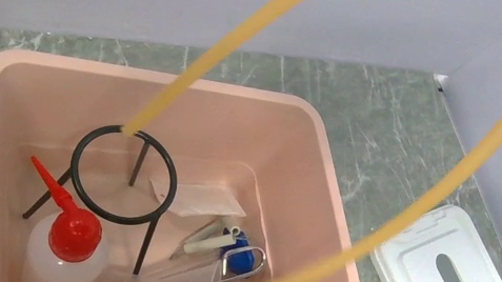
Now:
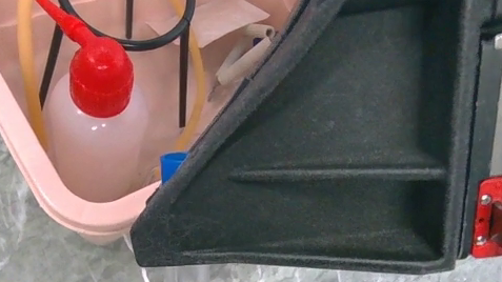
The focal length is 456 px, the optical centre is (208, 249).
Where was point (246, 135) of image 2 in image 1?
moved
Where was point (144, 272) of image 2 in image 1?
out of view
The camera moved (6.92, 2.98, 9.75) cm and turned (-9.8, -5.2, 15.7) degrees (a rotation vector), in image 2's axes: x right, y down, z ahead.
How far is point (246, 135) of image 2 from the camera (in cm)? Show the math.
Same point in image 1: it moved, so can't triangulate
Estimated depth ≈ 10.8 cm
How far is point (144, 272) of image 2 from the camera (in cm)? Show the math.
Same point in image 1: out of view, so can't triangulate
Estimated depth ≈ 35.5 cm
